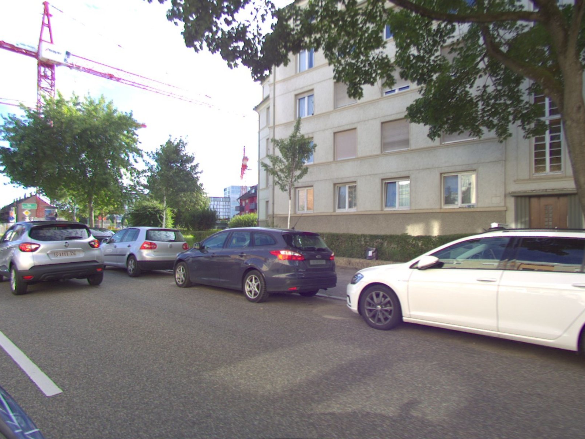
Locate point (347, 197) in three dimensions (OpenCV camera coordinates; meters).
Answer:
(3.23, -1.23, 21.41)

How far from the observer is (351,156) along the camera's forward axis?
2089 cm

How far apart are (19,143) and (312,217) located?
1909 centimetres

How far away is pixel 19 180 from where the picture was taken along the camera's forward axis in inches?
969

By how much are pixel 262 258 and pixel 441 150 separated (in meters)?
13.7

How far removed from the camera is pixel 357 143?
20693 mm

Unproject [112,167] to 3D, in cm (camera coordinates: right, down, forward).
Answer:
(-1251, -353, 2524)

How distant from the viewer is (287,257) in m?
6.62

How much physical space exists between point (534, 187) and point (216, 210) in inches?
704

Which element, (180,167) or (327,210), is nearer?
(180,167)

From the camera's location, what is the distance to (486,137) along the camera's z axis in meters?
16.2

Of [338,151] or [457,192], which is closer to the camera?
[457,192]

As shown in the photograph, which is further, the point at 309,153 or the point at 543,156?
the point at 543,156

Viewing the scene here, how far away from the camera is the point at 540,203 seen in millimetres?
15367

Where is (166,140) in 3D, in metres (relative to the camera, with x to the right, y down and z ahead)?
(-6.61, -4.03, 19.08)

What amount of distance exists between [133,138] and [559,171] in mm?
25510

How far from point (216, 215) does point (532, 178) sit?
17637mm

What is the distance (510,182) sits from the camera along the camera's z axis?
51.5ft

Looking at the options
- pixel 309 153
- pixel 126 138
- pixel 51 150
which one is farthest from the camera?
pixel 126 138

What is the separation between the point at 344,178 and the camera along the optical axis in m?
21.3

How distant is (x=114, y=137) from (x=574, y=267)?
1063 inches

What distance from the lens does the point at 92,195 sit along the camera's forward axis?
1038 inches

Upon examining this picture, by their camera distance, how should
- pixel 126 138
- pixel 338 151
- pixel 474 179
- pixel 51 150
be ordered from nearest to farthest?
pixel 474 179 → pixel 338 151 → pixel 51 150 → pixel 126 138
